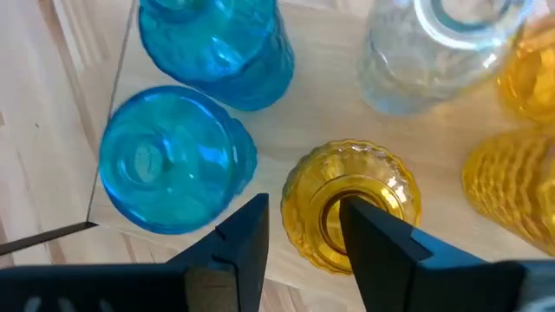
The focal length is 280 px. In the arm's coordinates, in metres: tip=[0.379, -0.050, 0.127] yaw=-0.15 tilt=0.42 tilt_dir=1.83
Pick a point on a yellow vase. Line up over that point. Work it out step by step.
Yellow vase: at (349, 167)
Going straight down, the gripper lands at: (311, 203)
Offset right in the image: about 0.015 m
Offset up in the image: about 0.014 m
Image right, in the arm's axes = (cos(yaw), sin(yaw)) = (cos(-0.15), sin(-0.15)) = (0.989, -0.149)
Image up, in the arm's axes = (-sin(yaw), cos(yaw)) = (0.149, 0.989)
Move = offset right * image right + offset up * image up = 0.015 * (0.989, -0.149) + 0.014 * (0.149, 0.989) = (0.017, 0.012) m
New position = tip + move = (0.379, -0.050) + (0.017, 0.012) = (0.396, -0.038) m
Distance to move = sqrt(0.017^2 + 0.012^2) = 0.021 m
Already lined up (within 0.02 m)? 0.021 >= 0.02, so no
